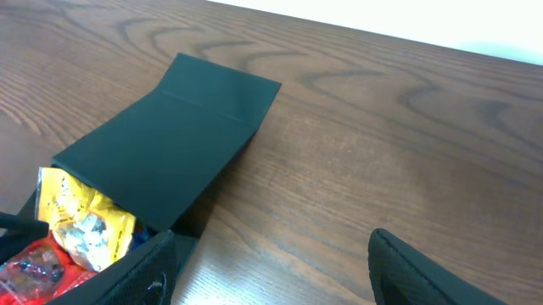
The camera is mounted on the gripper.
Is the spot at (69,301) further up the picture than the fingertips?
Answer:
No.
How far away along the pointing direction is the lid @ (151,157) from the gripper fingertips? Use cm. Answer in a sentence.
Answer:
Along the gripper's pointing direction, the lid @ (151,157) lies ahead of the fingertips by 24.4 centimeters.
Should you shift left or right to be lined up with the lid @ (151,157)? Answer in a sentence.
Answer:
In the photo, the lid @ (151,157) is found to the left of the gripper.
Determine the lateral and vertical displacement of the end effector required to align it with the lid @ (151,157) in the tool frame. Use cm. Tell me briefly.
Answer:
The gripper should go 15.2 centimeters left and 8.2 centimeters down.
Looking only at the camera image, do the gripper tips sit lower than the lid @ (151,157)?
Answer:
Yes.
